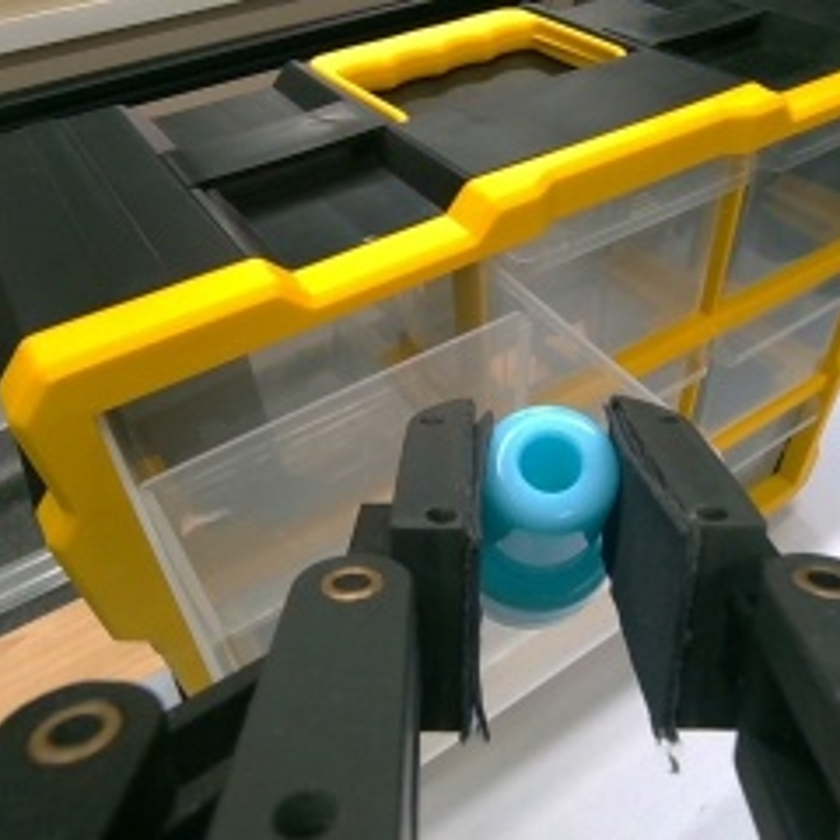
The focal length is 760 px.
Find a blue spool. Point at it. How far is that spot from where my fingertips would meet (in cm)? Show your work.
Where the fingertips would meet: at (527, 470), depth ≈ 11.4 cm
Blue spool: at (544, 509), depth ≈ 9.4 cm
Forward = object depth - fingertip depth = 9.4 - 11.4 = -2.0 cm
Right of the fingertips ≈ 0.0 cm
Down from the fingertips ≈ 0.3 cm
Straight-line distance = sqrt(forward^2 + right^2 + down^2) = sqrt((-2.0)^2 + 0.0^2 + 0.3^2) = 2.0 cm
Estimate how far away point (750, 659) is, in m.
0.074
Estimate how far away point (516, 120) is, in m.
0.257
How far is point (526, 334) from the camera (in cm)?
22.5
